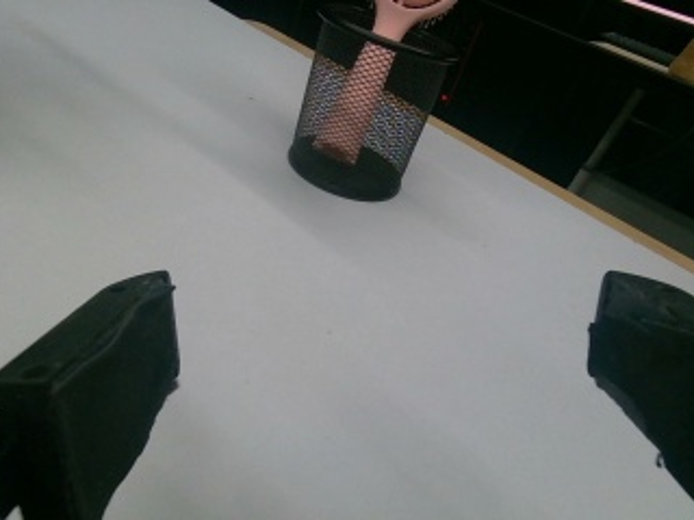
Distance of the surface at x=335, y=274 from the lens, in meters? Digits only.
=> 0.241
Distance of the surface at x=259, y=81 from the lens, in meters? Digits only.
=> 0.440
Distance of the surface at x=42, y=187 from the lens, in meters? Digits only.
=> 0.224
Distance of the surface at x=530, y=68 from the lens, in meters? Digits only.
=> 1.640
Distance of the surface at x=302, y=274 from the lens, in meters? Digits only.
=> 0.233
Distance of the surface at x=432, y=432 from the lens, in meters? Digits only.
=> 0.180
